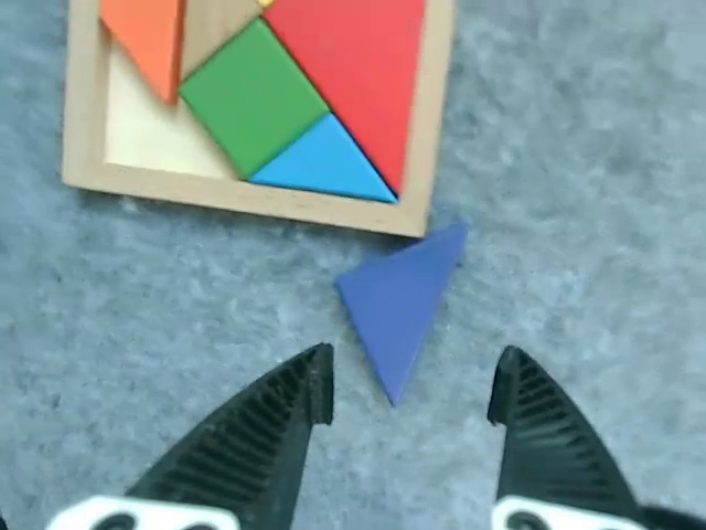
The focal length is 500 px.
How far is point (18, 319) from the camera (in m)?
0.179
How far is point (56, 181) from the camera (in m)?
0.171
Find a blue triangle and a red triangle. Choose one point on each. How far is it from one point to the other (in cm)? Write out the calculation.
Blue triangle: at (391, 295), depth ~ 16.0 cm
Red triangle: at (148, 27), depth ~ 15.4 cm
Difference across the image ~ 11.2 cm
Depth difference = 16.0 - 15.4 = 0.6 cm
Distance = sqrt(difference across the image**2 + depth difference**2) = sqrt(11.2**2 + 0.6**2) = 11.2 cm
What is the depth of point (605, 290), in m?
0.164
